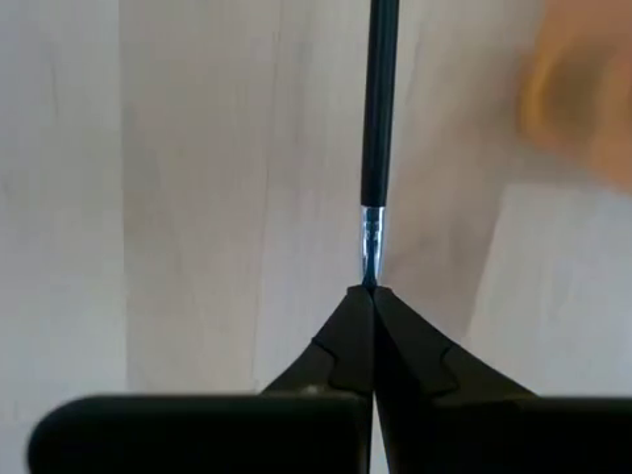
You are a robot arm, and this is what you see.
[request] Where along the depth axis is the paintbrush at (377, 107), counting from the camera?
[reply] Roughly 9.8 centimeters.
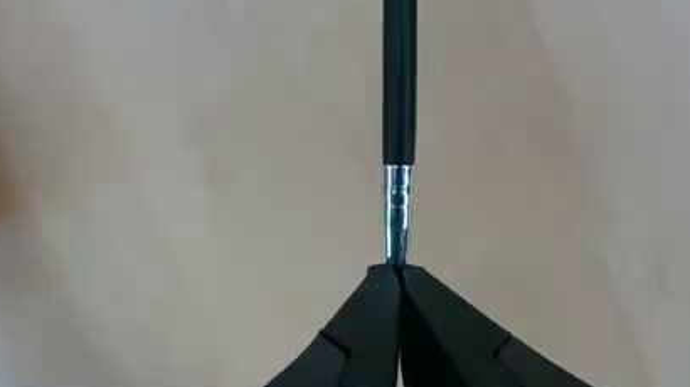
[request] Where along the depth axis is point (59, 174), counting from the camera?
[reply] Roughly 19.3 centimeters.
